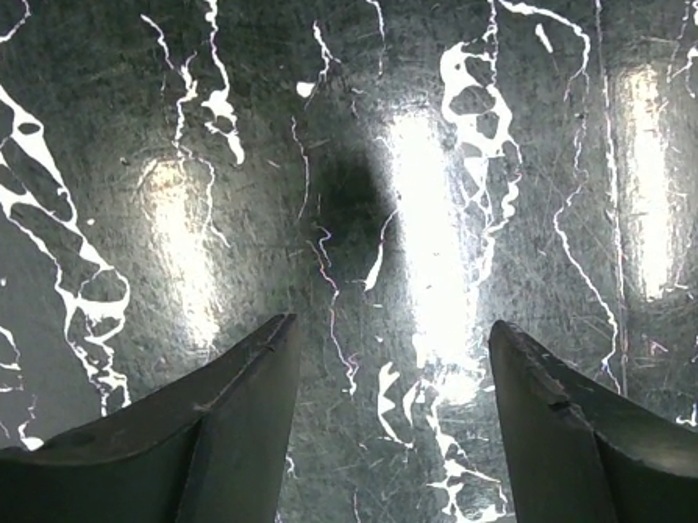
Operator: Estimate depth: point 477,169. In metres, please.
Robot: 0.231
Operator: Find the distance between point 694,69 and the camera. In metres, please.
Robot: 0.225
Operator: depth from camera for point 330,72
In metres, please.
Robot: 0.221
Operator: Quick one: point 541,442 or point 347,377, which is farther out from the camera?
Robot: point 347,377
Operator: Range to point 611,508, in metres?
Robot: 0.065
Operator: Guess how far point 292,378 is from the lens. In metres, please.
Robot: 0.144
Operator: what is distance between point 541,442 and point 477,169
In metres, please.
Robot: 0.150
